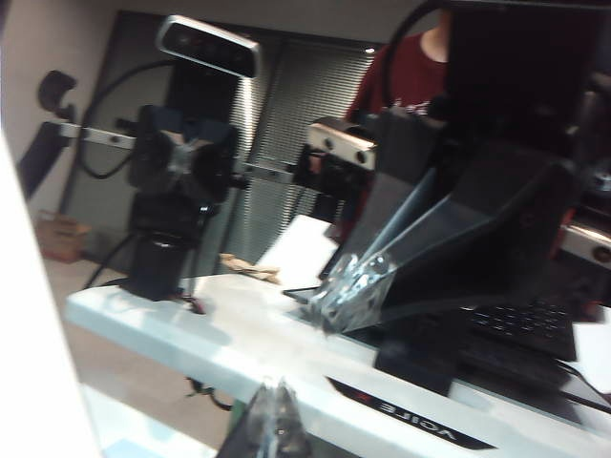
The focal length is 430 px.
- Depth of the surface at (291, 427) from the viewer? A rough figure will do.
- Roughly 83 millimetres.
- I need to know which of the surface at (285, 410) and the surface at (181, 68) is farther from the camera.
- The surface at (181, 68).
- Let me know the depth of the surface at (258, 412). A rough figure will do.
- Roughly 86 millimetres.
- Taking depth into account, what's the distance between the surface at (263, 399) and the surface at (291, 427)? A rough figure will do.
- Roughly 10 millimetres.
